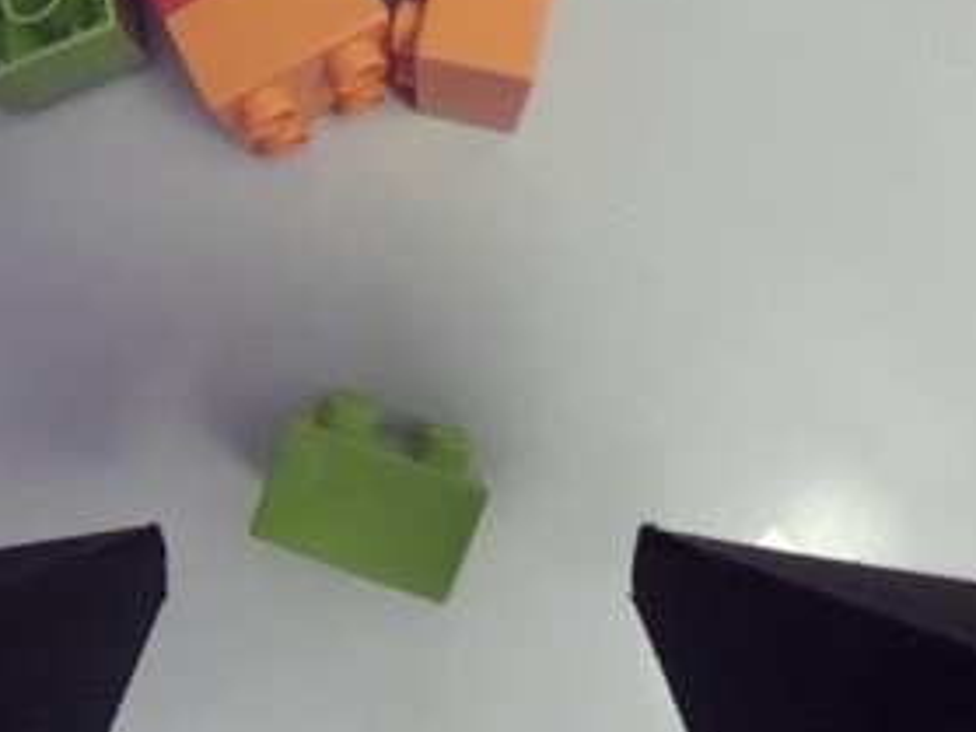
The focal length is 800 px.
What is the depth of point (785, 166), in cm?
14.5
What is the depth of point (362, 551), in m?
0.114
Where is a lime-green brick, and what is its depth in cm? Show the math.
Position in the image: (372, 499)
Edges: (273, 454), (477, 528)
Size in pixels = √((477 − 273)² + (528 − 454)²) = 217 px
Real size ≈ 3.2 cm
Distance from the camera = focal length × real size ÷ size in pixels = 800 × 3.2 ÷ 217 = 11.8 cm
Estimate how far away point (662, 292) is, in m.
0.145
